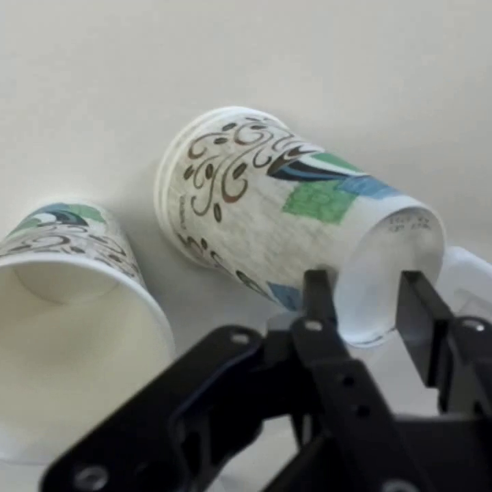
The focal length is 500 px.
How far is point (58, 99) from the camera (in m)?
0.257
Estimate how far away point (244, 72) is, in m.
0.280
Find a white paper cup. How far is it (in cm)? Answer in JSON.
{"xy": [272, 210], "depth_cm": 20.5}
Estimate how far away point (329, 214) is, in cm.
18.6
